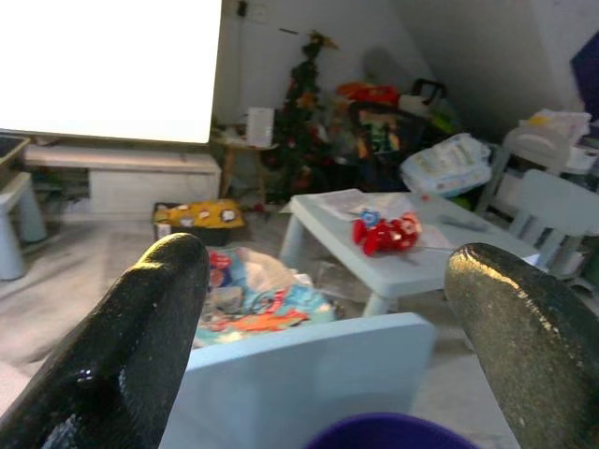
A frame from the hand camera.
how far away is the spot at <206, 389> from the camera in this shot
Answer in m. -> Maybe 0.386 m.
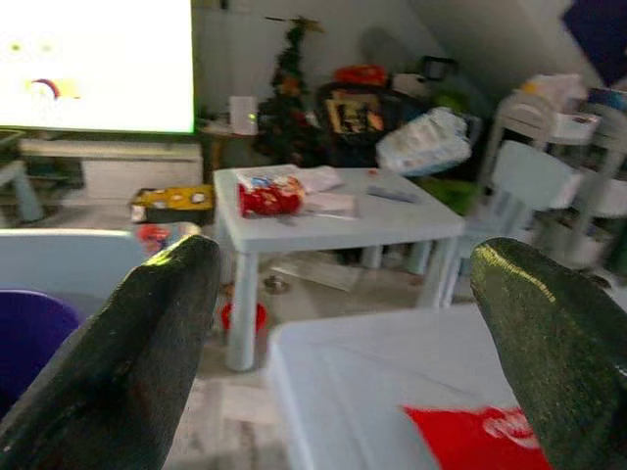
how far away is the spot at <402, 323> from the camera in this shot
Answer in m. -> Maybe 0.347 m.
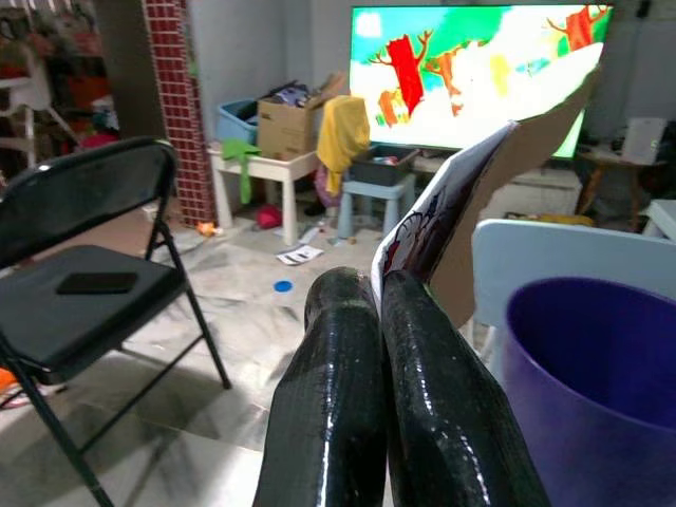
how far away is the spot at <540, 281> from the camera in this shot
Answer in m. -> Maybe 0.626 m.
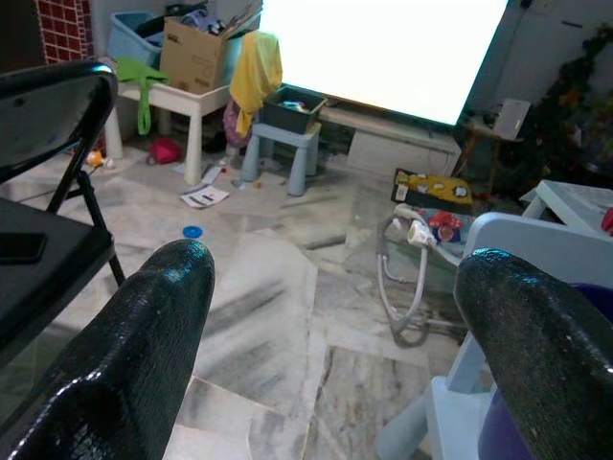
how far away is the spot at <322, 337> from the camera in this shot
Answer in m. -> Maybe 1.169 m.
